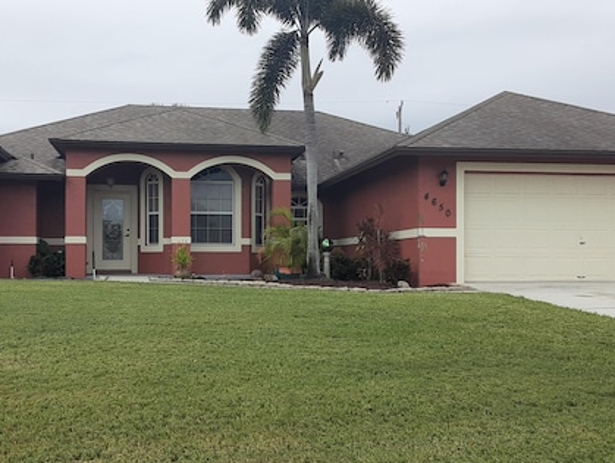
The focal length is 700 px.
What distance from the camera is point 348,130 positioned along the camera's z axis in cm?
2422

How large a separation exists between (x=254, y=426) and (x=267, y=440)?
0.83 feet

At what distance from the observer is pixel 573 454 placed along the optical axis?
4815 millimetres

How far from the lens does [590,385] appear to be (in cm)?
631

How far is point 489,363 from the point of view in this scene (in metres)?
6.92

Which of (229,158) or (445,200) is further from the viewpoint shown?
(229,158)

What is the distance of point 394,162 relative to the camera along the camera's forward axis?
1635 cm

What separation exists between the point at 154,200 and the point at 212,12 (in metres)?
5.13

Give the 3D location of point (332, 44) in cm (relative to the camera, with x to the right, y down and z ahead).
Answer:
(60, -455, 1735)

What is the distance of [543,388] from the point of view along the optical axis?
20.3 feet

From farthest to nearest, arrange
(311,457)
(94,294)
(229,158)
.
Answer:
(229,158), (94,294), (311,457)

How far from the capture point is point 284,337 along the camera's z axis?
7910 millimetres

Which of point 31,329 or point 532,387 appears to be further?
point 31,329

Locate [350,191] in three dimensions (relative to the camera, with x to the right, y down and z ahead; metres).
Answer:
(1.21, -1.13, 20.18)

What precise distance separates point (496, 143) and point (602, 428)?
10.7 metres

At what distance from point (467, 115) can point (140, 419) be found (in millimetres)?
13559

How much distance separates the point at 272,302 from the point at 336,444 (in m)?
5.90

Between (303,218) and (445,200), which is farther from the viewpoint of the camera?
(303,218)

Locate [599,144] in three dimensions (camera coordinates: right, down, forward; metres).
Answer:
(6.37, -1.88, 15.71)

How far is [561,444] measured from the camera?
4980mm

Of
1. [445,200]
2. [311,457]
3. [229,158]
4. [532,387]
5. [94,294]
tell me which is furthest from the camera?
[229,158]

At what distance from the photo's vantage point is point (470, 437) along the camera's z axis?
507 cm

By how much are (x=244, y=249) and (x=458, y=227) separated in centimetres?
620
